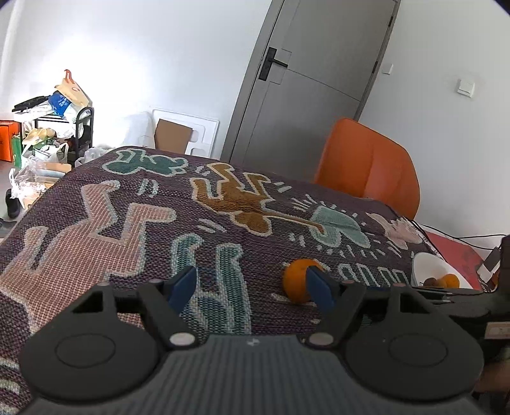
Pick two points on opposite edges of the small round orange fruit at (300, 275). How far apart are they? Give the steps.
Actual size ≈ 4.2 cm
Opposite edges: (290, 300), (308, 259)
Apparent size = sqrt((308 - 290)^2 + (300 - 259)^2) = 45 px
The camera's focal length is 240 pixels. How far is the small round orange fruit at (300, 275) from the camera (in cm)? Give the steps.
Distance = focal length * actual size / apparent size = 240 * 4.2 / 45 = 22.4 cm
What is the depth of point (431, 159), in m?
0.921
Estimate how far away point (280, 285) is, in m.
0.225
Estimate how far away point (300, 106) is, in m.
1.494
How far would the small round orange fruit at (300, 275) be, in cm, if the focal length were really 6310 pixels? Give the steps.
Distance = focal length * actual size / apparent size = 6310 * 4.2 / 45 = 588.9 cm
